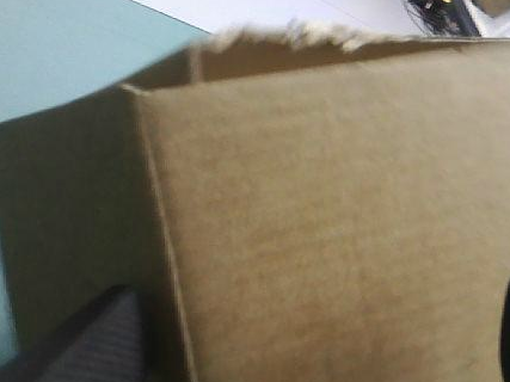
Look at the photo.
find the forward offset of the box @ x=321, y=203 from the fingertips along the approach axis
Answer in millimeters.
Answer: In the gripper's forward direction, the gap from the tips to the box @ x=321, y=203 measures 17 millimeters.
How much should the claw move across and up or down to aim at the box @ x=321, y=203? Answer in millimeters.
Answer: To center the box @ x=321, y=203 on the tool axis, the gripper moves 1 millimeter to the left and 19 millimeters up.
